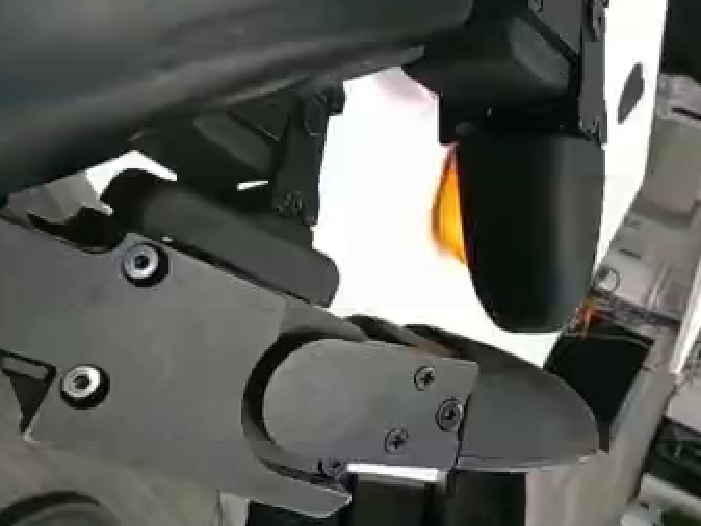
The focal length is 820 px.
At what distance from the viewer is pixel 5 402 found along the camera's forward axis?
3.195 ft

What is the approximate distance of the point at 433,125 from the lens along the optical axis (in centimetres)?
40.2

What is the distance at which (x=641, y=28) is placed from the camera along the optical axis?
24.50 inches

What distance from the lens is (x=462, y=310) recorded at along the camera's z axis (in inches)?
20.81

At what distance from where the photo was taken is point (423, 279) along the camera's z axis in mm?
457

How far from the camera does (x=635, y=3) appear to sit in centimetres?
58.5

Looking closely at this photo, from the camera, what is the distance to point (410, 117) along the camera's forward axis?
0.380 m

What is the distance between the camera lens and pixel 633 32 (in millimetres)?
604

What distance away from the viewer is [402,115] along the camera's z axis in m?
0.374
